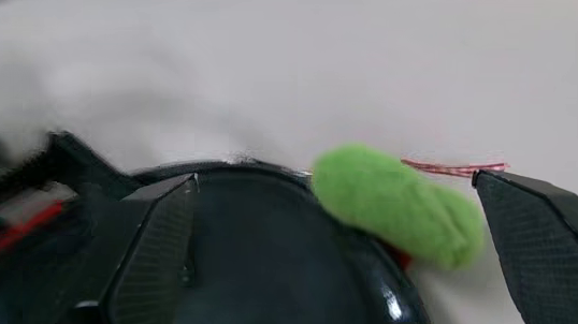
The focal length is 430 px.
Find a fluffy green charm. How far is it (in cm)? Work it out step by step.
Position in the image: (367, 190)
Edges: (382, 239), (414, 171)
Size in the image = sqrt((414 - 382)^2 + (239 - 171)^2) = 75 px
Actual size ≈ 3.0 cm
Depth = focal length * actual size / size in the image = 430 * 3.0 / 75 = 17.2 cm
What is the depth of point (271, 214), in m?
0.19
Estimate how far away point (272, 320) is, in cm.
16.4
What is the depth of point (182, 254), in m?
0.09
